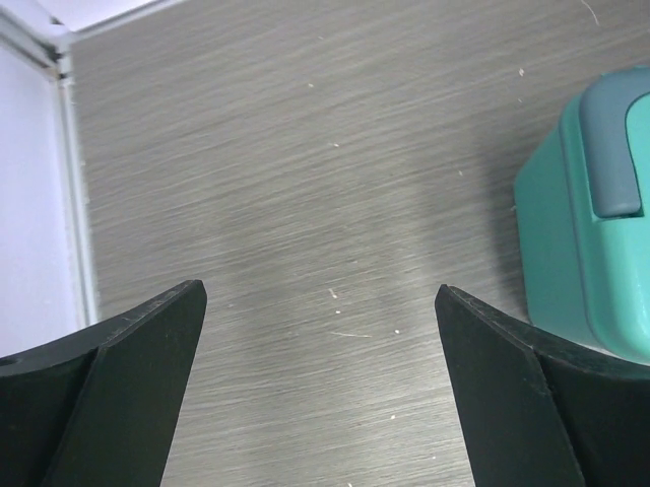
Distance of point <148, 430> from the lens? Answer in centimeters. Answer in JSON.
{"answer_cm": 10.3}

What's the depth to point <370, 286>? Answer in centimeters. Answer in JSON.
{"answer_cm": 36.4}

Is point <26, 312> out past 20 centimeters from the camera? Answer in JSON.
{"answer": true}

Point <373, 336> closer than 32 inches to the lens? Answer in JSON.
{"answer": true}

